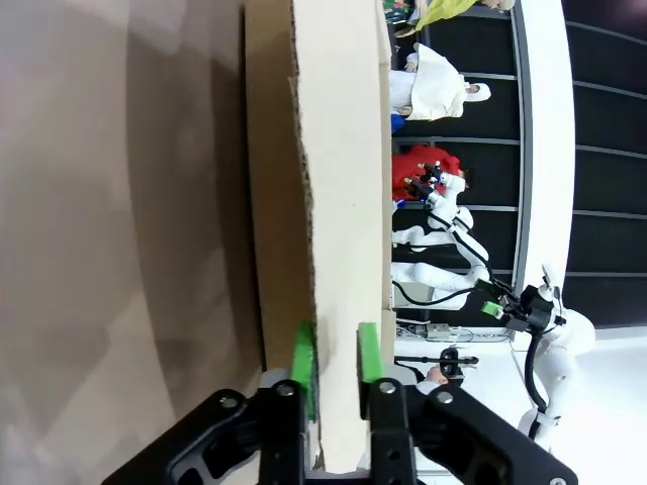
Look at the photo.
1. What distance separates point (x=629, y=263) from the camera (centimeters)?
388.5 cm
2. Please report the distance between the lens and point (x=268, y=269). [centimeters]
24.8 cm
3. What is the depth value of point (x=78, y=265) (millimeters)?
114 mm
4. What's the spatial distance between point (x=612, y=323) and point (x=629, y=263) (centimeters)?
96.3 cm
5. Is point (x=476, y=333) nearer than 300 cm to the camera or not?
no
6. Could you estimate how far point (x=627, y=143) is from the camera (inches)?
137.6 in
